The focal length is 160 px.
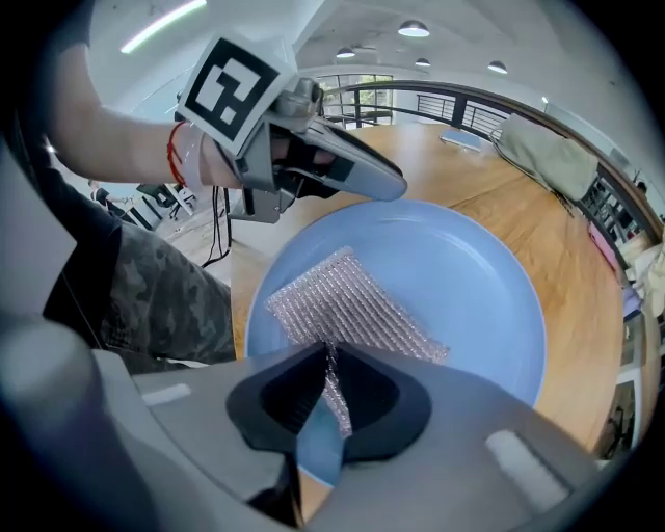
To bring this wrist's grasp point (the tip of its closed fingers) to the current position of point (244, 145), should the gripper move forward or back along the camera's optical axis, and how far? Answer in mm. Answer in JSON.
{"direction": "back", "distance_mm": 24}

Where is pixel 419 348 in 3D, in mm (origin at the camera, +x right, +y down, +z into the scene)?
(70, 67, 109)

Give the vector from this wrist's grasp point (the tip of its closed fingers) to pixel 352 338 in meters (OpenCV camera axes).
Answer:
(0.023, 0.005, 0.011)

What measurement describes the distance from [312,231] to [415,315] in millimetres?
126

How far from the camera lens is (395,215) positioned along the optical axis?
0.162 m

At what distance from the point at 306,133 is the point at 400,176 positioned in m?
0.092

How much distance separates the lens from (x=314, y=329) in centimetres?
12.2

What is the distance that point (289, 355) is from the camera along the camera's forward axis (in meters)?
0.083

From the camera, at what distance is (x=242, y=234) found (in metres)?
0.227

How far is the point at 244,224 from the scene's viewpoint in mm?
240

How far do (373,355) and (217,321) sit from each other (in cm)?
29.2

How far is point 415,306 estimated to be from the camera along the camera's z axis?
0.128 meters

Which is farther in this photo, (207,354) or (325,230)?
(207,354)

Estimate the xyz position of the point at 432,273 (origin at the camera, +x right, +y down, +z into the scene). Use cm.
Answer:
(9.7, 0.8, 13.8)

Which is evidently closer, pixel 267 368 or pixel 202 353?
pixel 267 368

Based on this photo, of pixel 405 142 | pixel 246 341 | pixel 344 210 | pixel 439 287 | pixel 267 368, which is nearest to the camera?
pixel 267 368

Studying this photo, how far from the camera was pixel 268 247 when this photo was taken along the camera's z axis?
201 mm

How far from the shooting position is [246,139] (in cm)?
8.0

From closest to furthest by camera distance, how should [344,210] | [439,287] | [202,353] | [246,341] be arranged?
[246,341]
[439,287]
[344,210]
[202,353]

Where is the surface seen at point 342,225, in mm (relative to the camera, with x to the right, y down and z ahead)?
(10, -42, 164)

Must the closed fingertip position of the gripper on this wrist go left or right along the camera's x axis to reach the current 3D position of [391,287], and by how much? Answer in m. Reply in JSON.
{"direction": "right", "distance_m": 0.061}

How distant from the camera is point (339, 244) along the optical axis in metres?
0.164

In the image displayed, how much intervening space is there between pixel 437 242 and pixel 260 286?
7.22 inches

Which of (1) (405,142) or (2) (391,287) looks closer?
(2) (391,287)

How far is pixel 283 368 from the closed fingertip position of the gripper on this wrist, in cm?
4.2

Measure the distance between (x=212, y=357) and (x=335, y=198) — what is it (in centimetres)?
37.2

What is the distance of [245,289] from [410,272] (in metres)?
0.183
